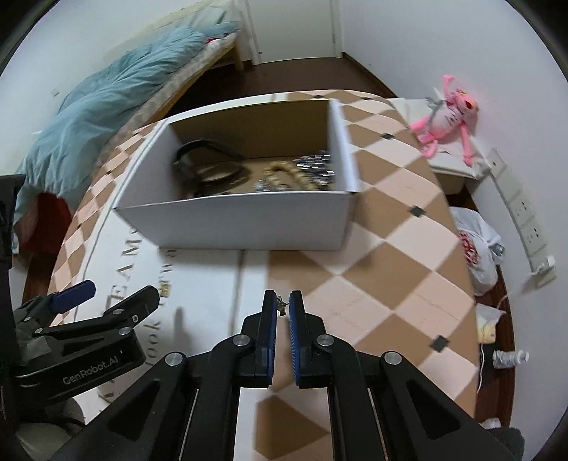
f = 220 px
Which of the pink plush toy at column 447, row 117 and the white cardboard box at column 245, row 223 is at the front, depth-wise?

white cardboard box

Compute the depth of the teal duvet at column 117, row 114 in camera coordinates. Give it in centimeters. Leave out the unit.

37.8

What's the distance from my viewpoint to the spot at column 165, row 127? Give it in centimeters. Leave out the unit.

18.4

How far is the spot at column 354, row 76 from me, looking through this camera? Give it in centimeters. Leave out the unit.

132.5

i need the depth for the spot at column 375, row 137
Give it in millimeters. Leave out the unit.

235

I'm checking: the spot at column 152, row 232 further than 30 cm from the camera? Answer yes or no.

no

